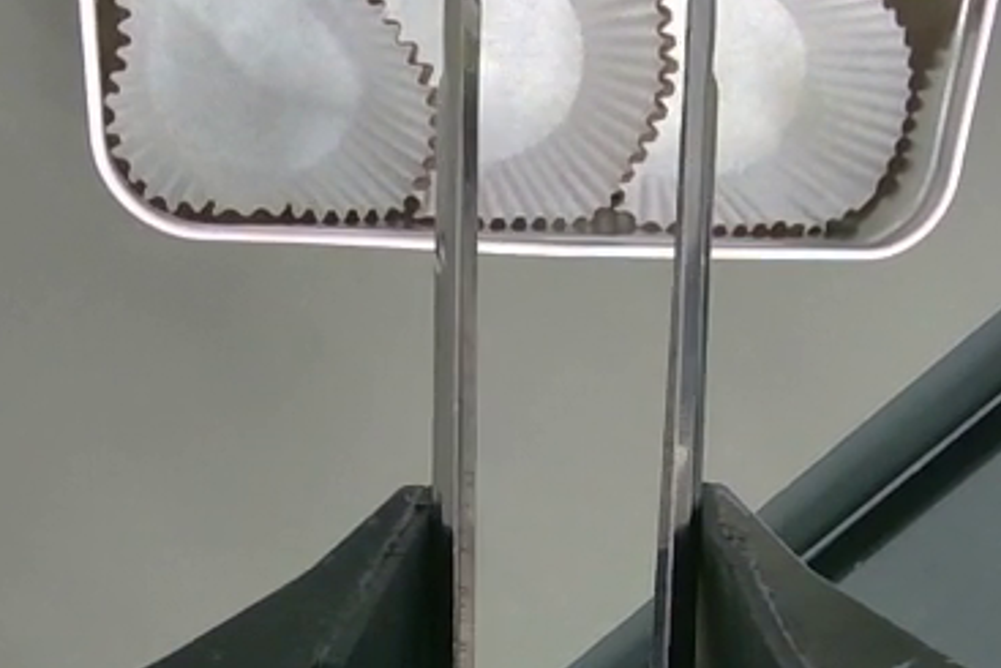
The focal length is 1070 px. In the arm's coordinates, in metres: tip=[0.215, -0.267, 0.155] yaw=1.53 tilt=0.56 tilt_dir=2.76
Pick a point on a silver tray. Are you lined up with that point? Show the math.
Silver tray: at (945, 4)
Where the gripper would land: (459, 268)
Error right in the image: about 0.105 m
Error up in the image: about 0.065 m
Image right, in the arm's axes = (cos(yaw), sin(yaw)) = (cos(1.53), sin(1.53)) = (0.041, 0.999)
Image up, in the arm's axes = (-sin(yaw), cos(yaw)) = (-0.999, 0.041)
Move = error right * image right + error up * image up = 0.105 * (0.041, 0.999) + 0.065 * (-0.999, 0.041) = (-0.061, 0.108) m
Target = tip + move = (0.215, -0.267) + (-0.061, 0.108) = (0.154, -0.159) m
Length of the move = sqrt((-0.061)^2 + 0.108^2) = 0.124 m
Lined up (within 0.02 m)? 0.124 >= 0.02, so no
